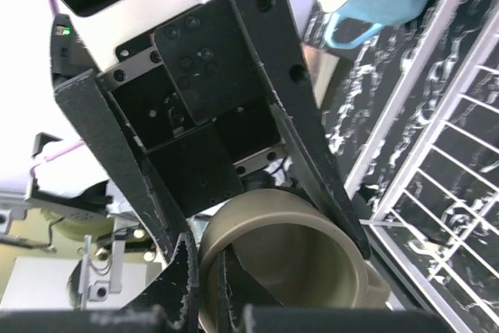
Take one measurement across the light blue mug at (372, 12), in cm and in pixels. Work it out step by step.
Physical size ≈ 11.8 cm
Edge pixels: (325, 12), (421, 12)
Size in pixels = 421 − 325 = 96 px
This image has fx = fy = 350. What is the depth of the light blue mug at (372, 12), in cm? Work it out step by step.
Distance = focal length × physical size ÷ size in pixels = 350 × 11.8 ÷ 96 = 43.0 cm
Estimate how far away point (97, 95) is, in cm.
14.2
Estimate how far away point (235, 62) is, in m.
0.153
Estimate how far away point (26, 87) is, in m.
0.700
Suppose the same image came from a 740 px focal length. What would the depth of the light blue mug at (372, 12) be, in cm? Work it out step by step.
Distance = focal length × physical size ÷ size in pixels = 740 × 11.8 ÷ 96 = 91.0 cm
